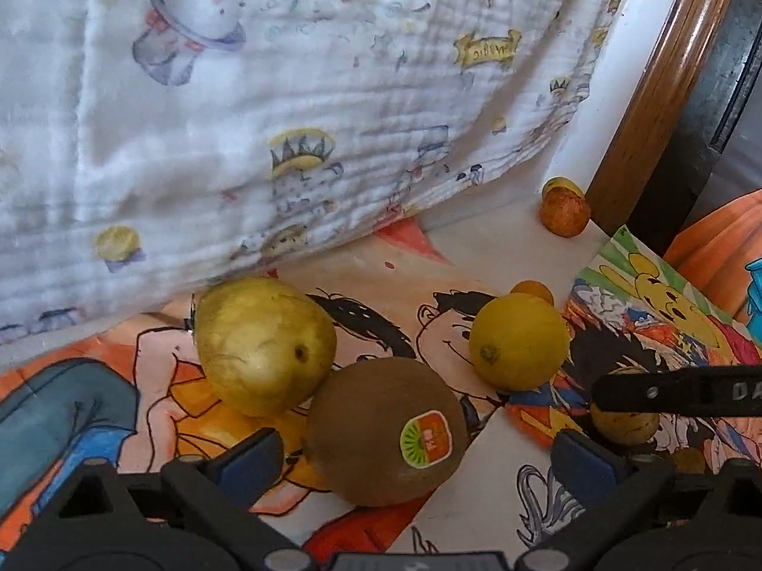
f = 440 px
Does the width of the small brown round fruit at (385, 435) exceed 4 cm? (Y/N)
Y
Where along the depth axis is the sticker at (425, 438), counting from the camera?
141 mm.
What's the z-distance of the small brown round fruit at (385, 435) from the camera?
The small brown round fruit at (385, 435) sits about 136 mm away.
